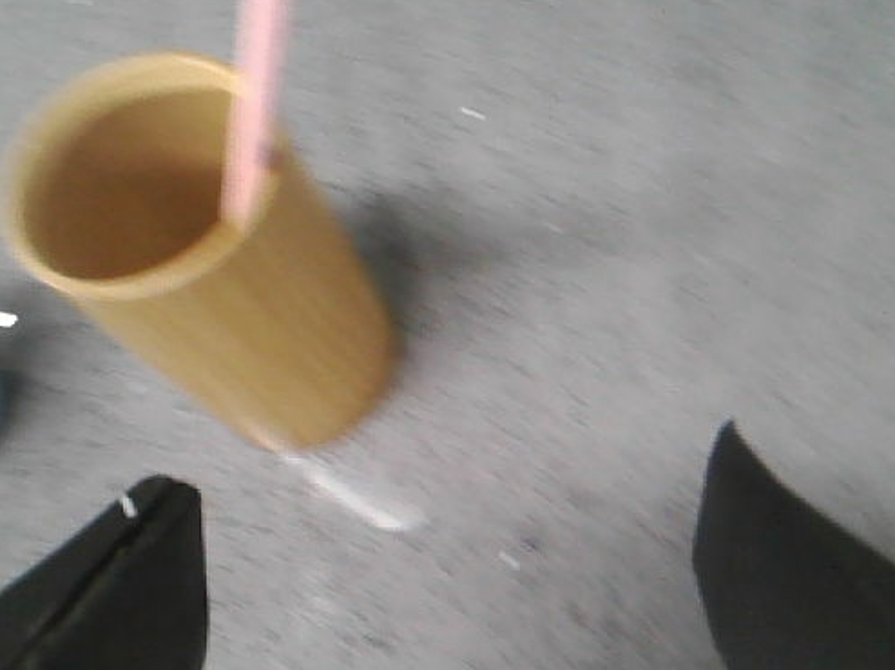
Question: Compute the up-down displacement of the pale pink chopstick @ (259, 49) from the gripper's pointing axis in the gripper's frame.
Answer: The pale pink chopstick @ (259, 49) is 5.0 centimetres up.

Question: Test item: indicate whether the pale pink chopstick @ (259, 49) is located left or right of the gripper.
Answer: left

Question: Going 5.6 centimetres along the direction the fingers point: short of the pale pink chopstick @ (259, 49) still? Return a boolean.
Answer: True

